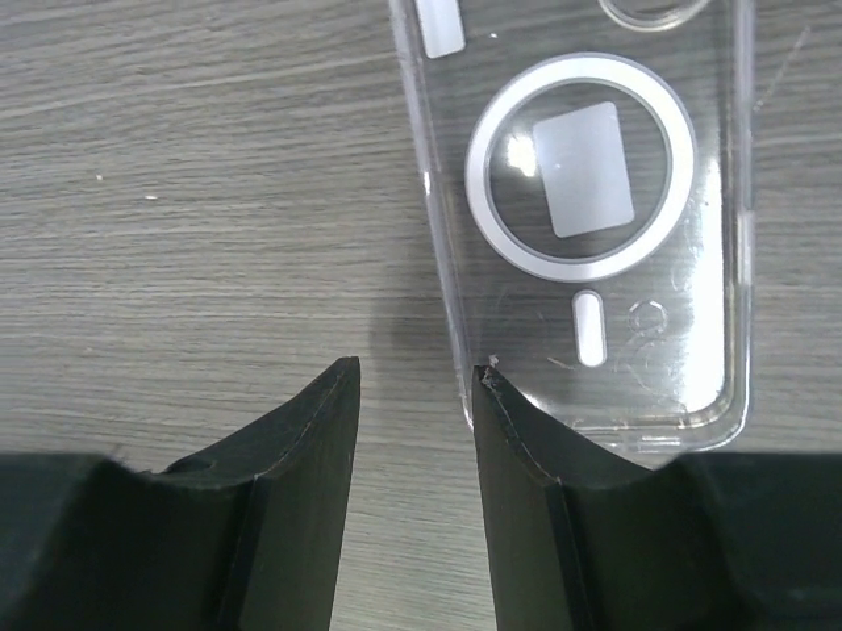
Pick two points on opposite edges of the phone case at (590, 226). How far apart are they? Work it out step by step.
Physical span ~ 8.1 cm
Opposite edges: (430, 226), (751, 226)
Span in pixels = 751 - 430 = 321 px
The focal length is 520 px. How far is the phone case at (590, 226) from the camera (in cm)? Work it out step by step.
Depth = focal length * physical span / span in pixels = 520 * 8.1 / 321 = 13.1 cm
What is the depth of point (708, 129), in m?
0.121
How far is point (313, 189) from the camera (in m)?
0.154
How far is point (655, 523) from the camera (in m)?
0.041
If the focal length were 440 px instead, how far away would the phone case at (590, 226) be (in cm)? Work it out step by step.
Depth = focal length * physical span / span in pixels = 440 * 8.1 / 321 = 11.1 cm
